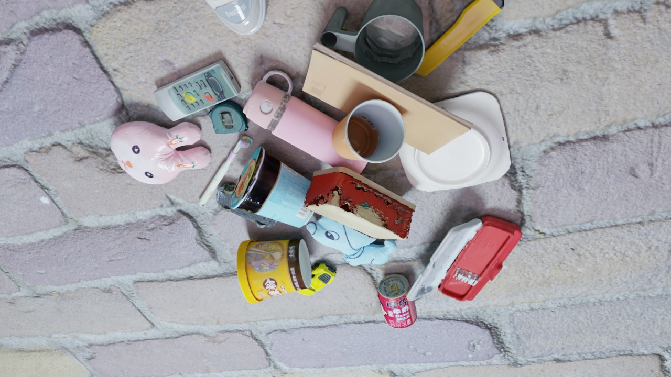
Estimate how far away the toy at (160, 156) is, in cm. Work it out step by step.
Edge pixels: (111, 151), (210, 152)
True size ≈ 16.6 cm
Size in the image = √((210 - 111)² + (152 - 151)²) = 99 px
Focal length ≈ 480 px
Distance from the camera = focal length · true size / size in the image = 480 · 16.6 / 99 = 80.5 cm
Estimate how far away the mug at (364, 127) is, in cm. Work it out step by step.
Edge pixels: (332, 133), (405, 133)
True size ≈ 9.8 cm
Size in the image = 405 - 332 = 73 px
Distance from the camera = focal length · true size / size in the image = 480 · 9.8 / 73 = 64.4 cm
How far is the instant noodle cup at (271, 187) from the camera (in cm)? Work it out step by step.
Edge pixels: (234, 189), (313, 213)
True size ≈ 13.7 cm
Size in the image = √((313 - 234)² + (213 - 189)²) = 83 px
Distance from the camera = focal length · true size / size in the image = 480 · 13.7 / 83 = 79.2 cm
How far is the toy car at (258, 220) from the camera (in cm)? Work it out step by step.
Edge pixels: (223, 183), (270, 227)
True size ≈ 11.6 cm
Size in the image = √((270 - 223)² + (227 - 183)²) = 64 px
Distance from the camera = focal length · true size / size in the image = 480 · 11.6 / 64 = 87.0 cm
